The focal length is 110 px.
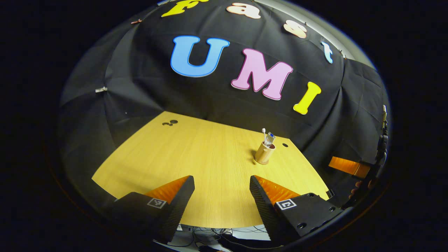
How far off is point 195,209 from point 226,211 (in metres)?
0.11

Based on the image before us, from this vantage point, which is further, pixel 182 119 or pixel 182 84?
pixel 182 119

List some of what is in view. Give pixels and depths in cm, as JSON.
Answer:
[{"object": "tan cup", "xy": [264, 152], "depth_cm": 53.3}, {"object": "toothpaste tube", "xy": [270, 139], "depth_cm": 51.8}, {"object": "wooden desktop", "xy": [195, 165], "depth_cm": 45.4}]

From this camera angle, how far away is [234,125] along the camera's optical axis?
815mm

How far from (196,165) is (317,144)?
1.05m

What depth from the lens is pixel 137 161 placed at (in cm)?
35.7

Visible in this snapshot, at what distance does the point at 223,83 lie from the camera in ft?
1.97

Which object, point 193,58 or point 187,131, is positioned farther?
point 187,131

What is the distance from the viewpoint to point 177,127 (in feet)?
2.19

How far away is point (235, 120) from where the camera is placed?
30.54 inches

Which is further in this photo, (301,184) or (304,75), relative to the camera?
(304,75)

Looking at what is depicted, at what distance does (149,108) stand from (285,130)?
105.8 centimetres

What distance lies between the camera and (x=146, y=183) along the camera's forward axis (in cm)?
29.2

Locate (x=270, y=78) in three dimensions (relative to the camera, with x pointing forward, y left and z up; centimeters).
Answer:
(56.8, -27.9, 34.2)

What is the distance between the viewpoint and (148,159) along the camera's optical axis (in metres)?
0.39

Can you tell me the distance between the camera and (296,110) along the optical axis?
0.69 meters

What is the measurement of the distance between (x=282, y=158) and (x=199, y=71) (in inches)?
31.08

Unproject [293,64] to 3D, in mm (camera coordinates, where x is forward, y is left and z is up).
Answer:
(496, -443, 464)
